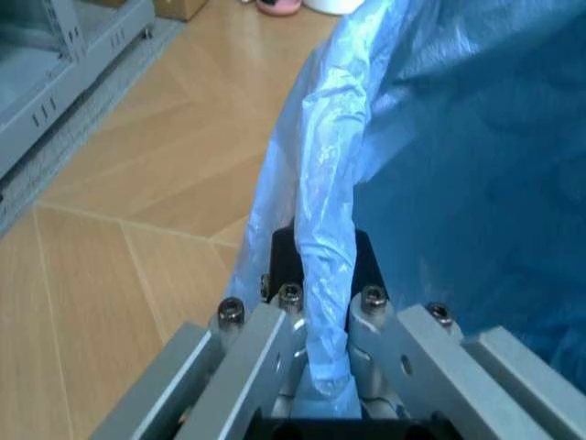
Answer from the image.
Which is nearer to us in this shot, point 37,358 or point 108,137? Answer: point 37,358
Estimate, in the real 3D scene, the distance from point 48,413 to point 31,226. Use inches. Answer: 12 inches
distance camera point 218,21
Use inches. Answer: 47 inches
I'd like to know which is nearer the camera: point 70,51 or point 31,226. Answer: point 31,226
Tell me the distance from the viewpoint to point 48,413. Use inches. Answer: 16 inches
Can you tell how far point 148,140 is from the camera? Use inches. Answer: 29 inches
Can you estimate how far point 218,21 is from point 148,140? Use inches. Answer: 25 inches
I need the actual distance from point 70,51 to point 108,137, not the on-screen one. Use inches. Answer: 7 inches
